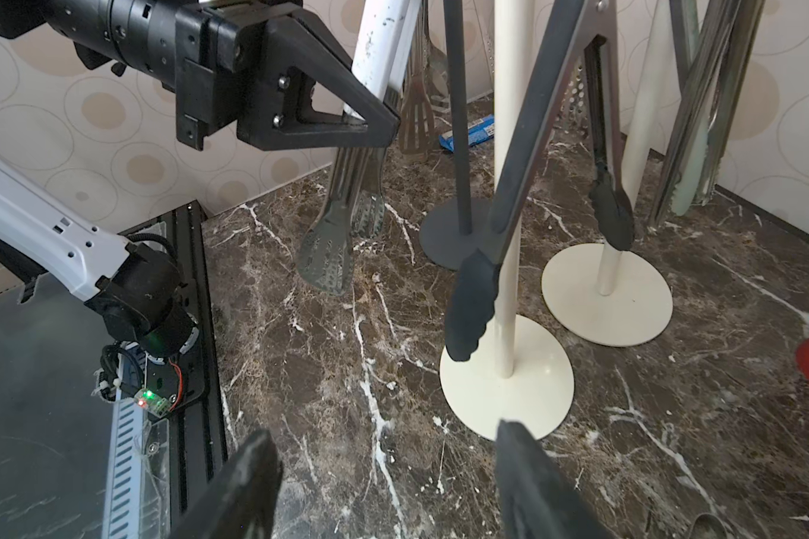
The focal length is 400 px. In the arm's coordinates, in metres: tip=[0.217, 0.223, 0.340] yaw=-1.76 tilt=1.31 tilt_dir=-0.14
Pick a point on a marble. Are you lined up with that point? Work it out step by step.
Marble: at (698, 427)
Spot straight below the gripper: below the picture
Gap right in the picture ≈ 0.237 m
Gap up in the picture ≈ 0.122 m
Picture right, in the arm's axes = (cos(yaw), sin(yaw)) = (cos(-1.76), sin(-1.76)) = (-0.188, -0.982)
Picture up, in the arm's axes = (-sin(yaw), cos(yaw)) = (0.982, -0.188)
Move = gap right * picture right + gap up * picture up = 0.237 * (-0.188, -0.982) + 0.122 * (0.982, -0.188) = (0.075, -0.256) m
Goal = tip + move = (0.217, 0.223) + (0.075, -0.256) = (0.292, -0.033) m
Distance to move = sqrt(0.075^2 + (-0.256)^2) = 0.267 m
Lined up (within 0.02 m)? 0.267 >= 0.02, so no
